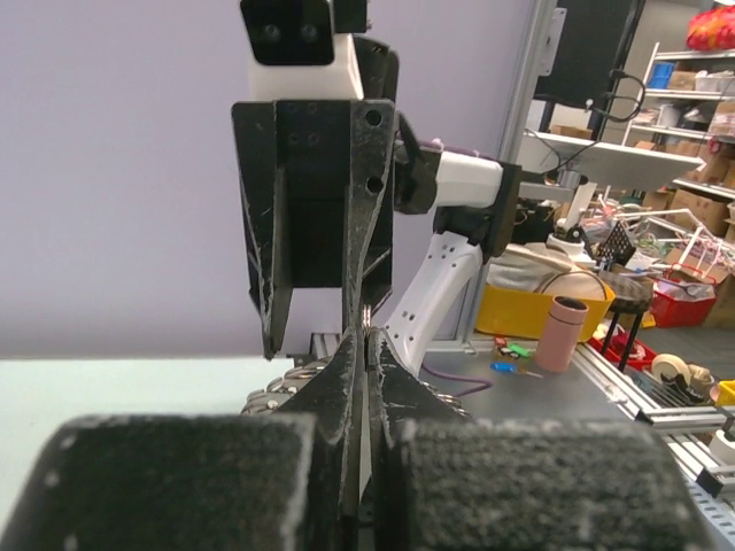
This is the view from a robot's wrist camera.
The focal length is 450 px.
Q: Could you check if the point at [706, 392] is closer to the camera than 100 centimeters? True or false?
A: false
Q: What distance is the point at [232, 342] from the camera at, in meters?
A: 0.828
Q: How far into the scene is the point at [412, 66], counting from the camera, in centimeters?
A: 69.6
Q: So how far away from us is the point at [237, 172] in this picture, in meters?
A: 0.706
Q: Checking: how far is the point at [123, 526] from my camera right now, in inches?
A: 1.2
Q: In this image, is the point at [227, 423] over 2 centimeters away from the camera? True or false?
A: true
